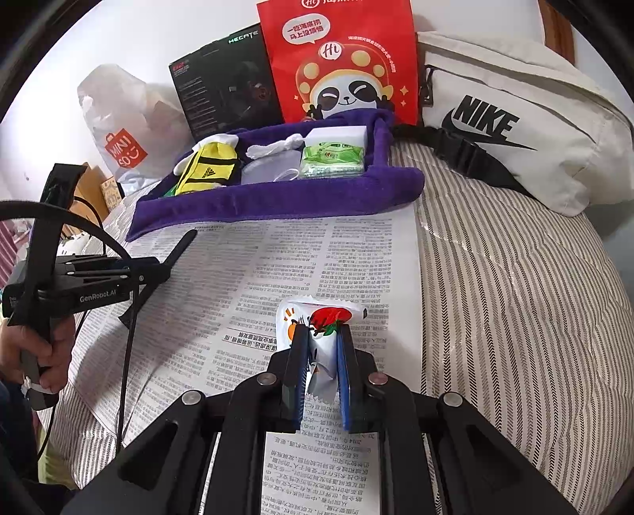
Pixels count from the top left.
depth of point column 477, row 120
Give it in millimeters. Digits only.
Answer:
216
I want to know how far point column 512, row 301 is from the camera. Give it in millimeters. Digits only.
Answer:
139
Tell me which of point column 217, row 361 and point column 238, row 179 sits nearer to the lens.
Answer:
point column 217, row 361
